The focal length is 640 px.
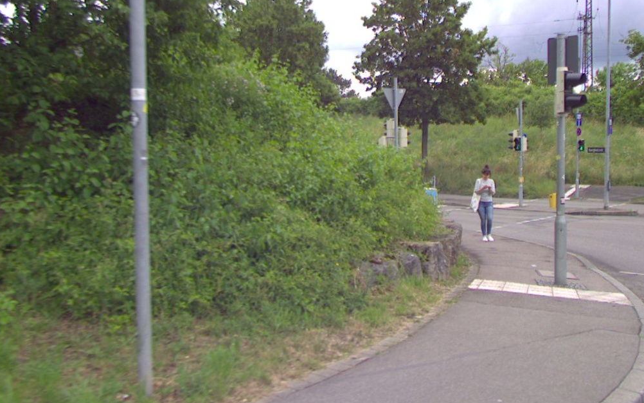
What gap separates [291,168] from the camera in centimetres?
727

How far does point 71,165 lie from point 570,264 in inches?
322

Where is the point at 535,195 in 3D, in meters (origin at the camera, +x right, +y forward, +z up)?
(10.69, 31.98, 0.32)

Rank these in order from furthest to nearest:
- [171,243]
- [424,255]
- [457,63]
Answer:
[457,63] → [424,255] → [171,243]

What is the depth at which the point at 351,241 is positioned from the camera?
23.3 ft

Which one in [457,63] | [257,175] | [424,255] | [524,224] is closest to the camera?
[257,175]

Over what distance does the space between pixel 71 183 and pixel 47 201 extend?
1.22 feet

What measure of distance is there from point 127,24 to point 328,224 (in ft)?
9.25

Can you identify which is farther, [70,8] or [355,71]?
[355,71]

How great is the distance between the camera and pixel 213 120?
8223 millimetres

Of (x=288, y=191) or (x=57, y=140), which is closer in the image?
(x=57, y=140)

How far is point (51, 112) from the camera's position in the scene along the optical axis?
22.5 ft

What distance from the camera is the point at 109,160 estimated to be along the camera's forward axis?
6066mm

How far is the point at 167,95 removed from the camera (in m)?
7.37

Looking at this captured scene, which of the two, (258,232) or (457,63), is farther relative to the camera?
(457,63)

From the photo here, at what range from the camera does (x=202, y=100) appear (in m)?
7.76

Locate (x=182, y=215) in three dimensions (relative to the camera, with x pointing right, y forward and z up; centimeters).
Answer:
(-120, 551, -12)

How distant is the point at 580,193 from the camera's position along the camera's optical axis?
31846 mm

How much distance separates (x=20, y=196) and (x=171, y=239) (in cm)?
133

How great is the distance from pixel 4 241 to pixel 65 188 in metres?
0.70

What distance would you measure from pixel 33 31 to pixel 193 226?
3.04 meters

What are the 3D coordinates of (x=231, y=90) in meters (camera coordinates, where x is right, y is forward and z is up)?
(-1.24, 8.72, 1.47)

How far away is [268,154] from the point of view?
7.37 m
